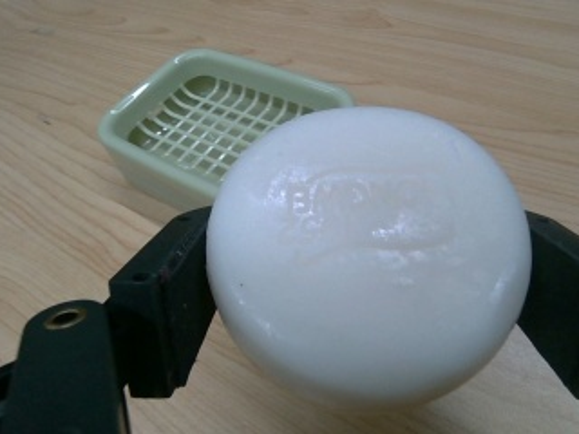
**Question:** how far away is the white soap bar at (368, 248) from the camera in this shot
**Answer:** Depth: 68 mm.

**Question:** Compare the spot at pixel (341, 42) with the spot at pixel (9, 331): which one is closer to the camera?
**Answer:** The spot at pixel (9, 331), I think.

**Question:** what is distance of the spot at pixel (24, 125) to the camera
**Answer:** The spot at pixel (24, 125) sits about 278 mm away.

**Question:** Which one's further back, the spot at pixel (145, 125) or the spot at pixel (395, 199)?
**Answer:** Probably the spot at pixel (145, 125).

**Question:** Not the pixel distance, the real one: how far is the white soap bar at (368, 248) from the spot at pixel (561, 320)?
**Answer:** I get 40 mm.

**Question:** Checking: how far is the spot at pixel (102, 156) from my camera right now?
**Answer:** About 247 mm from the camera.

